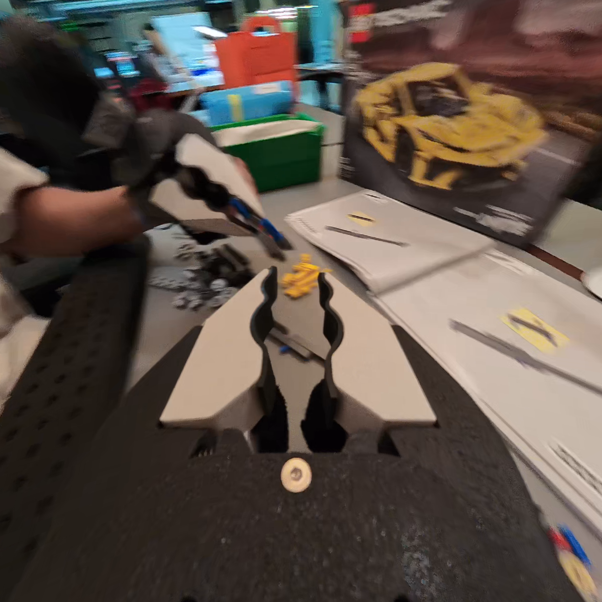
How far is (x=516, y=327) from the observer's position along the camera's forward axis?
0.25m

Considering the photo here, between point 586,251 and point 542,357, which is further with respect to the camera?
point 586,251

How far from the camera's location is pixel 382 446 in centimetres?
6.5

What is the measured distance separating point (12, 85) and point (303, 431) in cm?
29.4

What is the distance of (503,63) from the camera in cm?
27.8

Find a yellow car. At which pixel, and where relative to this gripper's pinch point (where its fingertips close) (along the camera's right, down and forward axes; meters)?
(456, 136), offset (0.213, -0.209, 0.192)

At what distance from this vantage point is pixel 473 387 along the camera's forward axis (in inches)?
8.37

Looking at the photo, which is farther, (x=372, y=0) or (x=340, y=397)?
(x=372, y=0)

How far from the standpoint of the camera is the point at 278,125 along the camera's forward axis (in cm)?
48.8

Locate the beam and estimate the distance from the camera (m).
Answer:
(273, 242), 0.171 m

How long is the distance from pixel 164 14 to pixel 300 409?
6.42 m

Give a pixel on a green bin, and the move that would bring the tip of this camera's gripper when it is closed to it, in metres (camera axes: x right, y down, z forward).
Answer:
[277,156], offset (-0.047, -0.276, 0.356)

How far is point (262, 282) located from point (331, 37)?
6062 mm

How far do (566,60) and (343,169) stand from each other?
352 millimetres

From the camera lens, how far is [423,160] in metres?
0.40

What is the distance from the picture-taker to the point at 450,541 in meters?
0.04

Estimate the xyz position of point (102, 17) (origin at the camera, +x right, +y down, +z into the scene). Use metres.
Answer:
(-3.138, -4.485, 3.990)

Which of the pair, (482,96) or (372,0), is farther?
(372,0)

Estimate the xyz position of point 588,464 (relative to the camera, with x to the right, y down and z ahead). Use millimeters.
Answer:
(192, 109, 169)

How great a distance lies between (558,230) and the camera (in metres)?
0.36
